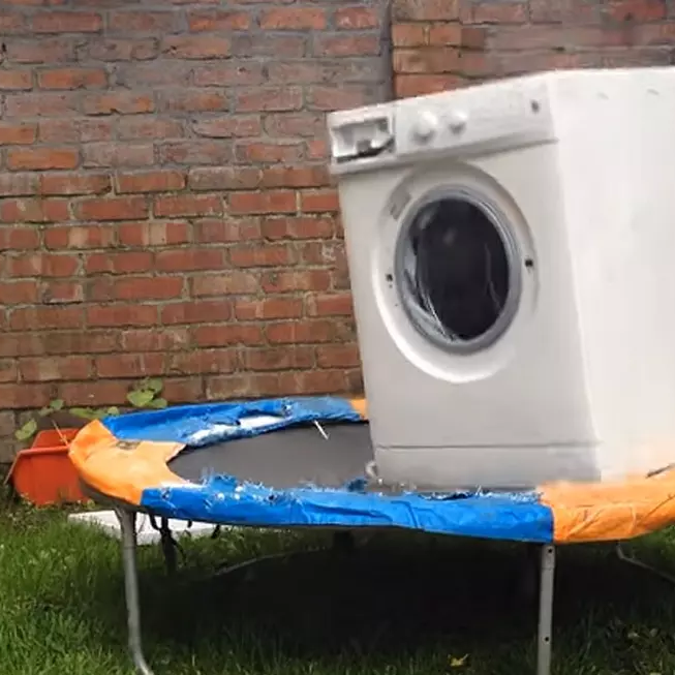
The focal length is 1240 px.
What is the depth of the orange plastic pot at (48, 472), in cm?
352.7
